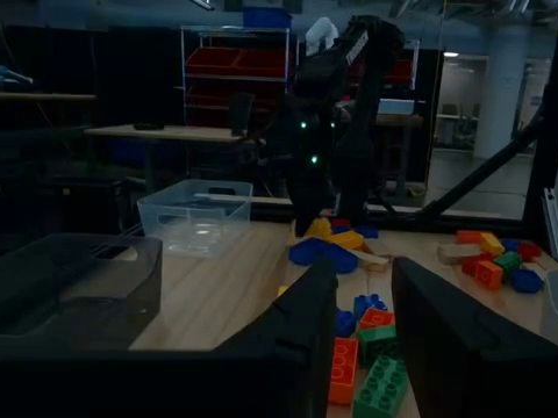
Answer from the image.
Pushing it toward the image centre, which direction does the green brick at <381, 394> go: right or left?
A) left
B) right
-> A
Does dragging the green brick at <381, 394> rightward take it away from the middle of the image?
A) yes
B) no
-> A
